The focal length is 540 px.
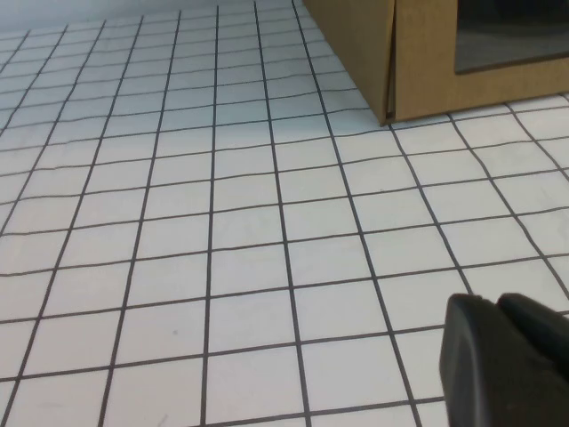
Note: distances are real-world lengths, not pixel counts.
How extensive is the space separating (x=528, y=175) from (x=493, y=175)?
0.75 inches

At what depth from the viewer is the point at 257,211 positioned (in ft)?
1.067

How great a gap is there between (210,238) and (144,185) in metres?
0.079

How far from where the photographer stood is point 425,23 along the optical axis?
0.338 m

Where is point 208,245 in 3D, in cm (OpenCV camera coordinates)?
(-4.4, 1.6, 30.5)

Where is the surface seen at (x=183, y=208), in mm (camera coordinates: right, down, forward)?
(-64, -6, 336)

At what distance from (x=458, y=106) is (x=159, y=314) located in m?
0.248

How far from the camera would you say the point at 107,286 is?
28.9cm

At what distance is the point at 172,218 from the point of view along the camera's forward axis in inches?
12.99

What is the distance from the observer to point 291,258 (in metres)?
0.290

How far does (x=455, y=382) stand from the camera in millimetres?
107

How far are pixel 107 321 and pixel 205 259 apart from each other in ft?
0.195

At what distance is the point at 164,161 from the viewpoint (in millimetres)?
382

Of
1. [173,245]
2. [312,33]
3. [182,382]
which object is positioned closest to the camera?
[182,382]

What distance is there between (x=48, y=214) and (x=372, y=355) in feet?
0.748

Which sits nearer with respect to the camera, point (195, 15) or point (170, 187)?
point (170, 187)

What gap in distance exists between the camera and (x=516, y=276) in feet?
0.871

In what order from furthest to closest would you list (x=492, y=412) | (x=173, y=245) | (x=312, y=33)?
(x=312, y=33), (x=173, y=245), (x=492, y=412)

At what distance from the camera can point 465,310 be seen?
107 millimetres

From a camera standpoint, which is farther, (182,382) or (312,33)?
(312,33)

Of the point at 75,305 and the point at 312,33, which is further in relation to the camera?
the point at 312,33

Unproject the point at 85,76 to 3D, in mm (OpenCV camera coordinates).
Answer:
(-191, -136, 519)

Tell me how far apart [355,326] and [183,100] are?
277mm
